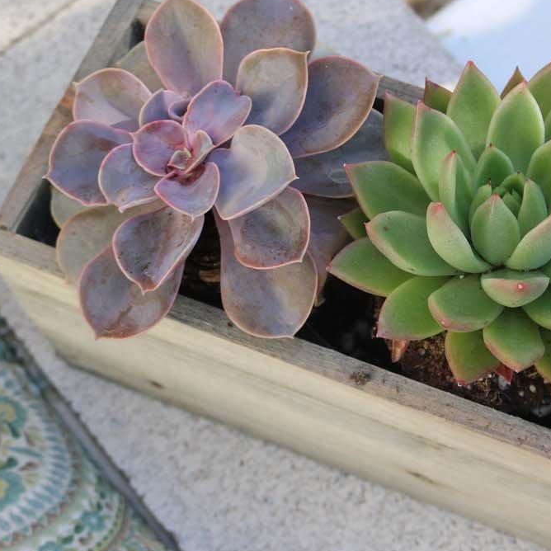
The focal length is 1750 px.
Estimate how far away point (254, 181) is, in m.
0.703
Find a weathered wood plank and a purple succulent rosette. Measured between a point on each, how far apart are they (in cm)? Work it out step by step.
Weathered wood plank: at (467, 449), depth ~ 75.2 cm
Purple succulent rosette: at (209, 167), depth ~ 70.5 cm
Gap across the image ~ 15.6 cm
Depth gap = 75.2 - 70.5 = 4.7 cm
Total distance = sqrt(gap across the image**2 + depth gap**2) = sqrt(15.6**2 + 4.7**2) = 16.3 cm
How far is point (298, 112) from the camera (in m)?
0.719
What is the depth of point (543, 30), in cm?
97.9
